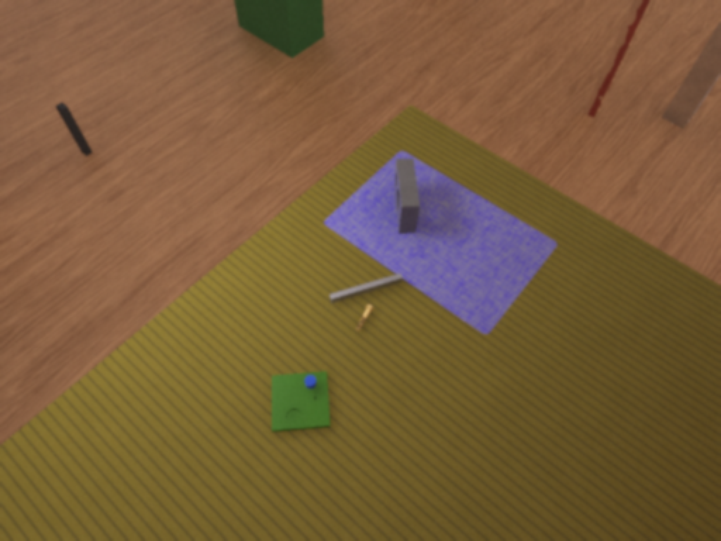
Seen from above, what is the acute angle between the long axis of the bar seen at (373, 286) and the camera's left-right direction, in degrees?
19°

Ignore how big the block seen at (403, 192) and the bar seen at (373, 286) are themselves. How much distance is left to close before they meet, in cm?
10.1 centimeters

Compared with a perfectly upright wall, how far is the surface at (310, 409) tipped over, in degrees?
90°

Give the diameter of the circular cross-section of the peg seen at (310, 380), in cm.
1.8 centimeters

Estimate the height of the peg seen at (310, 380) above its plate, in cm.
1.5 centimeters

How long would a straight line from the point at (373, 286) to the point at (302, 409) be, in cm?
25.5 centimeters

